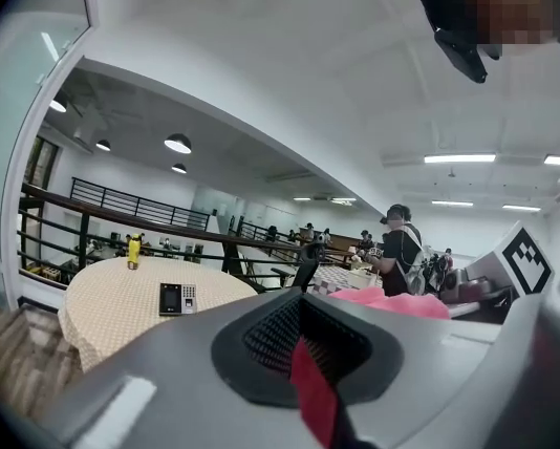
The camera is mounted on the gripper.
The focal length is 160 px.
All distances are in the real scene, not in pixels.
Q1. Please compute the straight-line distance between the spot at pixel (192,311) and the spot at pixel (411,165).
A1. 6202 millimetres or so.

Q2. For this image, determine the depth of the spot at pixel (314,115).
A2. Somewhere near 2474 millimetres.

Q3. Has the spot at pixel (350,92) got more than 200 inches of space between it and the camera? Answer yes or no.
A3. No.

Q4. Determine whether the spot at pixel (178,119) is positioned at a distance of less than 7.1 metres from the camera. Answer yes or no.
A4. Yes.

